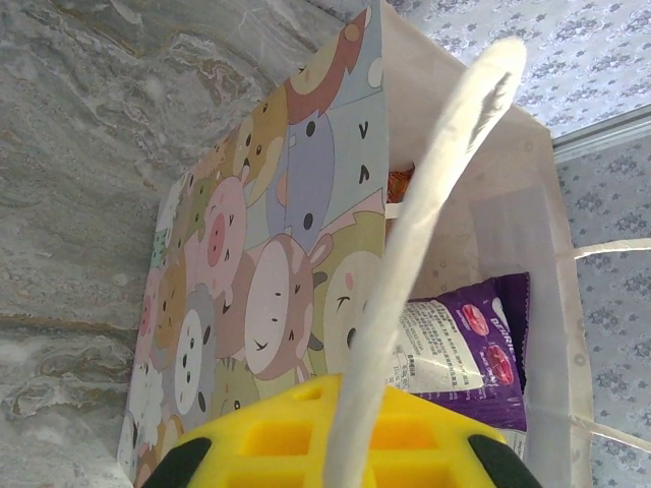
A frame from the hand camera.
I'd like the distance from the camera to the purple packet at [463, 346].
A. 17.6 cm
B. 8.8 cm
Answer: A
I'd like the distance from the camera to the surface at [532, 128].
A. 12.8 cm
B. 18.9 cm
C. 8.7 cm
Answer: B
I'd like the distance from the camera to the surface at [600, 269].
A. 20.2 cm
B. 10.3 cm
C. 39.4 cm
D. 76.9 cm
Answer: D
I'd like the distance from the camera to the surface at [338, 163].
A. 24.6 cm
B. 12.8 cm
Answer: B
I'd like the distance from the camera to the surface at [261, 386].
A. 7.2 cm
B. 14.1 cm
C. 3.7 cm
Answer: B
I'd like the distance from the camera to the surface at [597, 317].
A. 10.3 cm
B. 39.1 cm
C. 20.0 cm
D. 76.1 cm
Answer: D
